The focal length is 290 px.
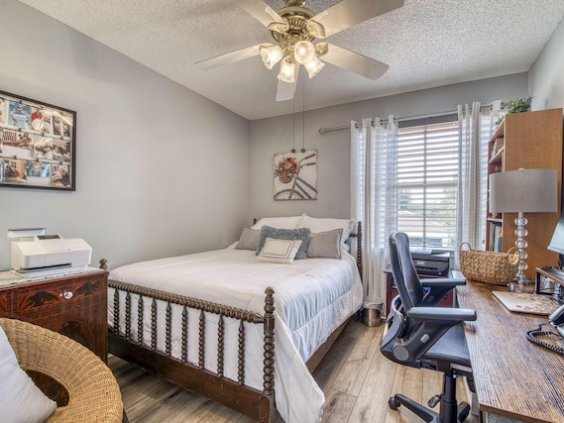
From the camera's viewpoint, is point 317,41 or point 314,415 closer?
point 314,415

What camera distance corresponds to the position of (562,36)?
1992 mm

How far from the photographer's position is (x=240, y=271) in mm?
2120

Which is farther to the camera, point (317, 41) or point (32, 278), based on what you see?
point (317, 41)

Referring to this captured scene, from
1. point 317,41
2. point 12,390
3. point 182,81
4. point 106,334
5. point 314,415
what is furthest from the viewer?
point 182,81

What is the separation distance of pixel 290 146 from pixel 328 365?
265 centimetres

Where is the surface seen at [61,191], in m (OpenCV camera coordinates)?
(-1.62, -0.15, 2.12)

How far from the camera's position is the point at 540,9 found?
1.93 meters

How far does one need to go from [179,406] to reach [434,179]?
3036 mm

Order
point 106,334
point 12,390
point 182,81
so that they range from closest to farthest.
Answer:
point 12,390 < point 106,334 < point 182,81

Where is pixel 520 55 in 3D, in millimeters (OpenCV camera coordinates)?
(2022, -1318, 2501)

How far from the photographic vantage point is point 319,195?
12.2 ft

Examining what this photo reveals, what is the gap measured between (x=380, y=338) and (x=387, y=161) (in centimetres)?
183

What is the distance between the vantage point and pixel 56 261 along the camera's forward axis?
5.45ft

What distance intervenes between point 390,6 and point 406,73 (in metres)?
1.64

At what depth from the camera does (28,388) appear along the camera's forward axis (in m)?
1.00

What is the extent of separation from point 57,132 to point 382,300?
130 inches

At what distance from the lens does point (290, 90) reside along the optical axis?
83.6 inches

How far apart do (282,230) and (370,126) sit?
5.08 ft

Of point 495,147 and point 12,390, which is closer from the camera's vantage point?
point 12,390

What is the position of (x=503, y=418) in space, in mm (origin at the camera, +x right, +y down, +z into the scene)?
(495, 464, 661)

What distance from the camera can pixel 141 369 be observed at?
214 centimetres

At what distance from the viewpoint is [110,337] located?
2.09 m
